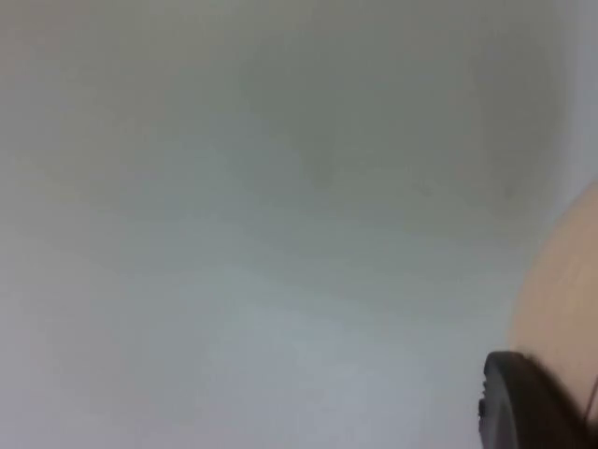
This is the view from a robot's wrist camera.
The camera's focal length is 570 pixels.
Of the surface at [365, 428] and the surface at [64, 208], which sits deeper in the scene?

The surface at [365, 428] lies farther out.

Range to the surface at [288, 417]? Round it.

24 centimetres or so.

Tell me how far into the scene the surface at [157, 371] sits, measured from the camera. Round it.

22 centimetres, roughly.

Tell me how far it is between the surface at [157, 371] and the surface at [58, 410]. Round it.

It comes to 4 centimetres.

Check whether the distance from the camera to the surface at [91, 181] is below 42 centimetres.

Yes.

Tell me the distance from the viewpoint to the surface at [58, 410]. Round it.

I'd say 22 centimetres.

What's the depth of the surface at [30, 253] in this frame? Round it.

20 centimetres, roughly.

